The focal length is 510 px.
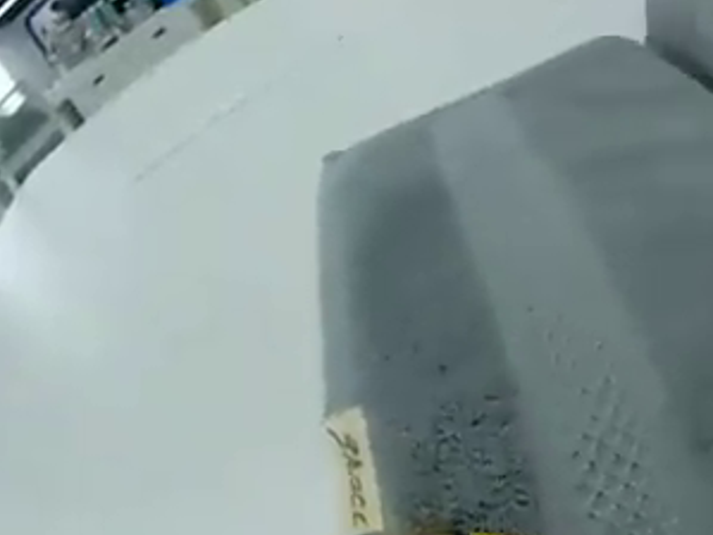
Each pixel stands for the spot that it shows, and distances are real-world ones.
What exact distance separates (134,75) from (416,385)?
2.649m

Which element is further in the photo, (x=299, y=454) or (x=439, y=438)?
(x=299, y=454)

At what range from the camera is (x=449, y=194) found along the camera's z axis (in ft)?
0.641

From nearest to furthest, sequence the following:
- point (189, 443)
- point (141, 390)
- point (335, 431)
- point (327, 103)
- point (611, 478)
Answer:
point (611, 478) < point (335, 431) < point (189, 443) < point (141, 390) < point (327, 103)

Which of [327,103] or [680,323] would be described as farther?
[327,103]

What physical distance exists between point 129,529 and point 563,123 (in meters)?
0.246

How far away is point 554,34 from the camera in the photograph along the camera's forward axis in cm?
28.1

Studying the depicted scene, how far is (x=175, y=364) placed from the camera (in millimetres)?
226

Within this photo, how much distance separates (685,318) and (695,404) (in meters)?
0.026

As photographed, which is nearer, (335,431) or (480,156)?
(335,431)

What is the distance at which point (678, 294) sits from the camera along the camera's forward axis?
4.69 inches

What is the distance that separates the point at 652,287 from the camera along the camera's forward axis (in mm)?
125

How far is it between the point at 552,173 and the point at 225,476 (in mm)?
163

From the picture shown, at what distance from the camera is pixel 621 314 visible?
0.412 ft

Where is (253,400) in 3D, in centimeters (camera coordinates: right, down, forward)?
(-4.0, 4.9, 18.6)

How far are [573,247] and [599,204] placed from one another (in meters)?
0.021

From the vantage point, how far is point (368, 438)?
0.453 feet

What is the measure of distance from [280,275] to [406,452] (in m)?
0.120

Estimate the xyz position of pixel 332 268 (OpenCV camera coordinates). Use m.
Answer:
(-0.009, 0.000, 0.195)

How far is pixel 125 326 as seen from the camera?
0.274 meters

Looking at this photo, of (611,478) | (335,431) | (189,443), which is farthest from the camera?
(189,443)

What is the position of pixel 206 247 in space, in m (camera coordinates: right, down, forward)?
(-0.087, -0.013, 0.283)

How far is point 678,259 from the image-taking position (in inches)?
4.96
